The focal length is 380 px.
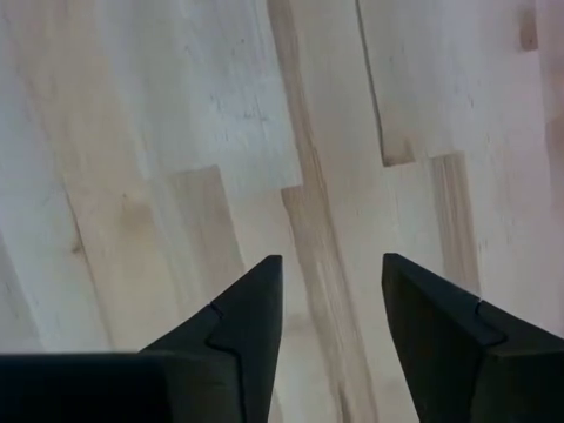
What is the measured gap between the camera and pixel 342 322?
0.736 ft

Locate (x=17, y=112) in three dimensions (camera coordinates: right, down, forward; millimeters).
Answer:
(-143, -54, 214)

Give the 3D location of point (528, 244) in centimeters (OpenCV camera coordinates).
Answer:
(13.8, 1.9, 20.6)

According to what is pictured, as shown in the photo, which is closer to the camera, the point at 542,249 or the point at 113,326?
the point at 542,249

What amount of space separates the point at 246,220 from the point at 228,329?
152mm

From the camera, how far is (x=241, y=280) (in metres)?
0.088

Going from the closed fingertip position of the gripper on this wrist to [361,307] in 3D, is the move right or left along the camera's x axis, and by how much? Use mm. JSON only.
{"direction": "right", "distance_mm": 30}

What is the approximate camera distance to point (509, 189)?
0.659ft

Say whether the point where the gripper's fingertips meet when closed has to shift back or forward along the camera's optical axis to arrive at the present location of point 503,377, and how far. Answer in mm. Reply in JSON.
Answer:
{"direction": "back", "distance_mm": 54}

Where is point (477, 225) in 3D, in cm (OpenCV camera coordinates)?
(10.9, 0.7, 20.6)

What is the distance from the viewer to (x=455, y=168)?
0.659 feet

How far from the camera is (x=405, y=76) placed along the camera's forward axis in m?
0.194

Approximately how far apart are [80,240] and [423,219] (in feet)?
0.642

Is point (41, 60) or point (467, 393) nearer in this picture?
point (467, 393)

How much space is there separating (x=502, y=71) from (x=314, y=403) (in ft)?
0.717

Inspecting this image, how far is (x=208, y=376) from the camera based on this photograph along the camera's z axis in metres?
0.045

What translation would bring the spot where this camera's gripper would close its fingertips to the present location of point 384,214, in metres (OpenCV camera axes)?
(0.040, -0.016, 0.101)

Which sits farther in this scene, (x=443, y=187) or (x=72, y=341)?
(x=72, y=341)

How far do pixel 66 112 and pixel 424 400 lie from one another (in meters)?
0.218

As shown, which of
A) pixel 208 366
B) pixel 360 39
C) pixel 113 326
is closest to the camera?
pixel 208 366

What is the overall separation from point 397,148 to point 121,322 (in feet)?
0.626

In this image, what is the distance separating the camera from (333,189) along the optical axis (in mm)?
209

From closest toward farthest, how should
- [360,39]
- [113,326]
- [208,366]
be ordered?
1. [208,366]
2. [360,39]
3. [113,326]

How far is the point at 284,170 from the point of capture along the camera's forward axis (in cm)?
20.9

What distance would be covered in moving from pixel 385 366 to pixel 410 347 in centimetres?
15.6

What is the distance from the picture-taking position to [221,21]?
19.5 cm

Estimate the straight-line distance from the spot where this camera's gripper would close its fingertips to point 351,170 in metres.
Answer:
0.107
